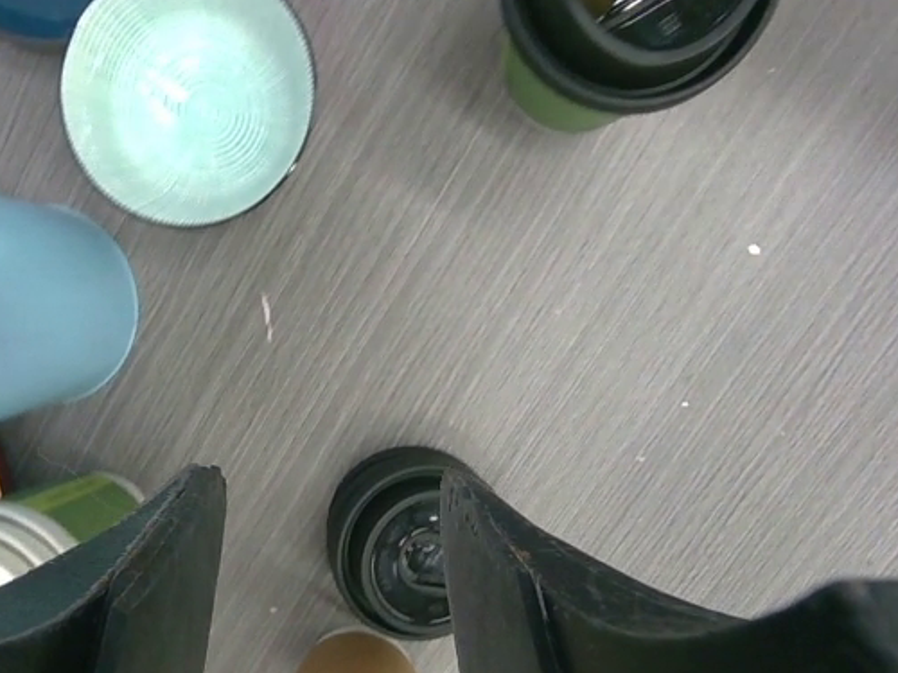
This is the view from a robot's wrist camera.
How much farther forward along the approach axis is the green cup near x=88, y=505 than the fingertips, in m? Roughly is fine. 0.09 m
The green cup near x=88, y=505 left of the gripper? yes
